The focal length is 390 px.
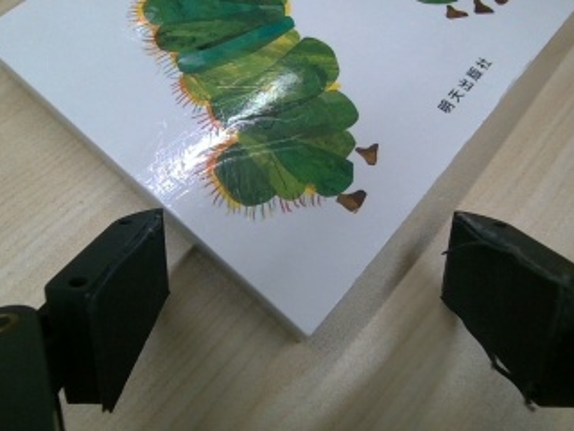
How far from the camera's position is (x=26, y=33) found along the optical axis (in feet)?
0.343

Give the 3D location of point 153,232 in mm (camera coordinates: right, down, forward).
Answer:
(-29, 4, 82)

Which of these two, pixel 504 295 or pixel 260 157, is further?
pixel 260 157

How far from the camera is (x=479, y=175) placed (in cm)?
12.2

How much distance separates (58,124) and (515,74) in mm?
145

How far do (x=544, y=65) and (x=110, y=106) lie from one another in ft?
0.474

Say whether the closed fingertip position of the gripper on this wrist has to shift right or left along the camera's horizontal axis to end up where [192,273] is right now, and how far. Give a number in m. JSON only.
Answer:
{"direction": "left", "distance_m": 0.032}

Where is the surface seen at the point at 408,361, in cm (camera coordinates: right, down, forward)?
(3.1, 3.8, 10.1)

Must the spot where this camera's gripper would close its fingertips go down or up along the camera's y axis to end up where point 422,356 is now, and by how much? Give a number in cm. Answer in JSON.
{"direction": "down", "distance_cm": 2.9}

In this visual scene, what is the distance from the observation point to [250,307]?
10.4 centimetres

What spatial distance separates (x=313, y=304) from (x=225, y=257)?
23 mm

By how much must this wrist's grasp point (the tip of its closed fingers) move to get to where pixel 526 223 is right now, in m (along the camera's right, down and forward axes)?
(0.065, -0.005, 0.003)

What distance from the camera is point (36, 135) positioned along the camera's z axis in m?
0.120

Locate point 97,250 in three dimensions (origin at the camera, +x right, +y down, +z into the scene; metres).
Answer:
(-0.035, 0.007, 0.072)

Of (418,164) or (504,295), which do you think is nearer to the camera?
(504,295)

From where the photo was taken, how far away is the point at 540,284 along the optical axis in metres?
0.066

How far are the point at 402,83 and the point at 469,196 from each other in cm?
4.0

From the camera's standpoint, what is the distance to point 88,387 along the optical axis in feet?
0.208

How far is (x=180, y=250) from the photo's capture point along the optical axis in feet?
0.358

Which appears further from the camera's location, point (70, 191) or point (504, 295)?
point (70, 191)

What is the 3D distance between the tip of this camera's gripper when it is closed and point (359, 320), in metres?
0.026

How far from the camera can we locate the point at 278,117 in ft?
0.333

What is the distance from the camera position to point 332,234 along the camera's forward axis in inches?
3.62

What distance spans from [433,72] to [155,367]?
112mm

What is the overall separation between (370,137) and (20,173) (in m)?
0.104
